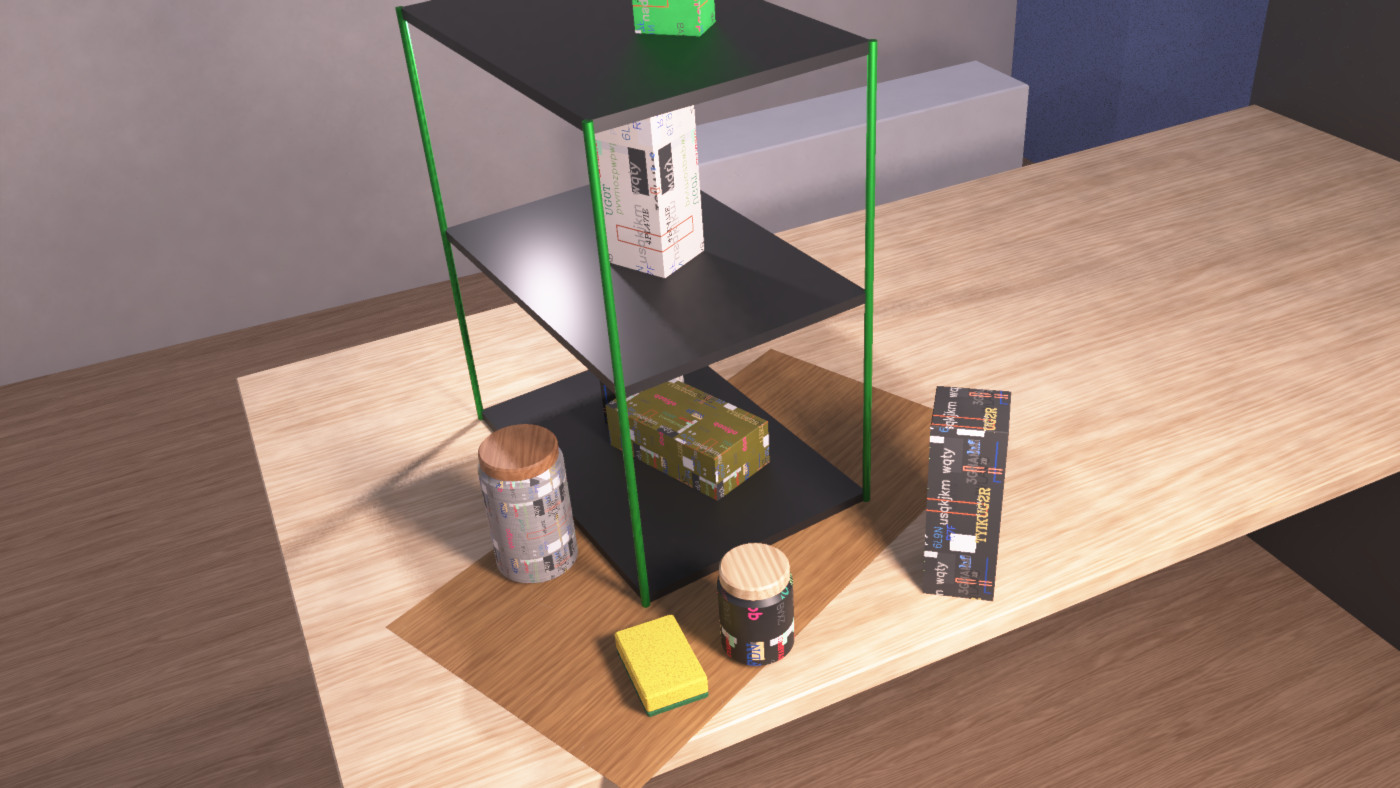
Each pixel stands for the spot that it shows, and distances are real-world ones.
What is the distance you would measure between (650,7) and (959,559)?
581mm

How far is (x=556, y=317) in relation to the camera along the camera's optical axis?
3.859ft

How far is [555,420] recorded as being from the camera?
1463 mm

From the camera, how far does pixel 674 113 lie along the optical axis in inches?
45.76

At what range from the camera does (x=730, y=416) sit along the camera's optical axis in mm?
1346

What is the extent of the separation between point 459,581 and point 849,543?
1.317ft

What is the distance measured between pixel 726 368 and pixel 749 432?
249mm

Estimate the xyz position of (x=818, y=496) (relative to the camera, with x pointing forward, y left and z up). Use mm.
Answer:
(1312, -127, -110)

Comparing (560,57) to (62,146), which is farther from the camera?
(62,146)

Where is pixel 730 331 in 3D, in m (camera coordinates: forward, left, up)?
(1.134, -0.028, 0.058)

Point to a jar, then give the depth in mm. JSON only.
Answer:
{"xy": [527, 503], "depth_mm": 1179}

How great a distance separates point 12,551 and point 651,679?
2.19m

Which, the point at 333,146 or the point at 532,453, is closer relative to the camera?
the point at 532,453

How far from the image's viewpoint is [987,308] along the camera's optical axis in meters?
1.64

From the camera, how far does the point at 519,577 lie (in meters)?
1.23

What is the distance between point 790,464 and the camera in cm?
136.2

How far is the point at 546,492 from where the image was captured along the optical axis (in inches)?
46.58

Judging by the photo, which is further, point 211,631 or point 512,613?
point 211,631
